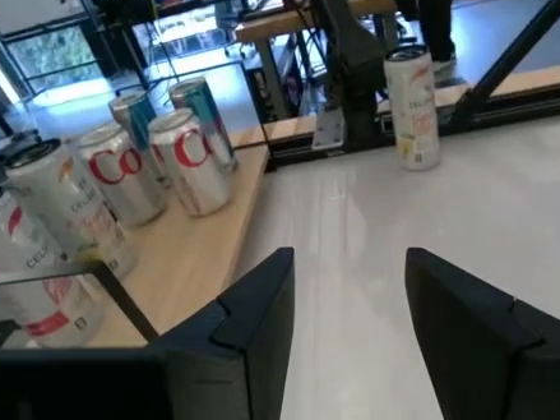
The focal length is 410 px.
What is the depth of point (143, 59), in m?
3.611
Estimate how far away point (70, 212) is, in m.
0.397
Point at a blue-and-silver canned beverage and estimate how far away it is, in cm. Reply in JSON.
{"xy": [189, 93], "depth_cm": 51.7}
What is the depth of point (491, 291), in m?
0.078
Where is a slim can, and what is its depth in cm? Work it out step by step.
Pixel: (407, 61)
Edge pixels: (404, 46), (422, 168)
Apparent size = √((422 - 404)² + (168 - 46)²) = 123 px
Physical size ≈ 15.7 cm
Distance = focal length × physical size / apparent size = 410 × 15.7 / 123 = 52.3 cm
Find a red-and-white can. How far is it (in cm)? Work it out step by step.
Pixel: (116, 162)
Edge pixels: (96, 129), (148, 220)
Apparent size = √((148 - 96)² + (220 - 129)²) = 105 px
Physical size ≈ 12.7 cm
Distance = focal length × physical size / apparent size = 410 × 12.7 / 105 = 49.6 cm
